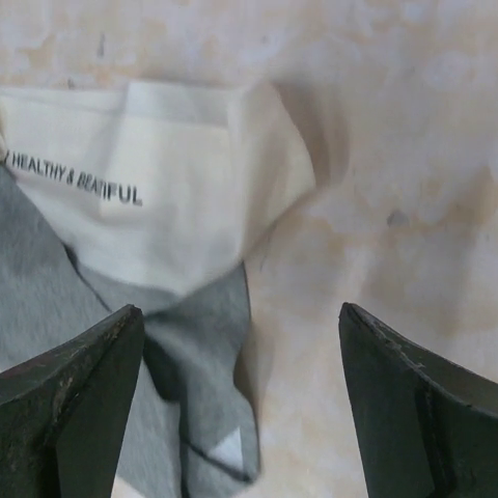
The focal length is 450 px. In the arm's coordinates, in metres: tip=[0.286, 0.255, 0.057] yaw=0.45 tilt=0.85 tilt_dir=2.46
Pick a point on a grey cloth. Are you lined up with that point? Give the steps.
Grey cloth: at (22, 300)
Going straight down, the gripper lands at: (287, 290)
Offset right in the image: about -0.154 m
Offset up in the image: about -0.020 m
Image right, in the arm's axes = (cos(yaw), sin(yaw)) = (cos(0.45), sin(0.45)) = (0.900, 0.435)
Image up, in the arm's axes = (-sin(yaw), cos(yaw)) = (-0.435, 0.900)
Move = offset right * image right + offset up * image up = -0.154 * (0.900, 0.435) + (-0.020) * (-0.435, 0.900) = (-0.130, -0.085) m
Target = tip + move = (0.286, 0.255) + (-0.130, -0.085) = (0.156, 0.170) m
Distance to move = sqrt((-0.130)^2 + (-0.085)^2) = 0.155 m
Lined up (within 0.02 m)? 0.155 >= 0.02, so no
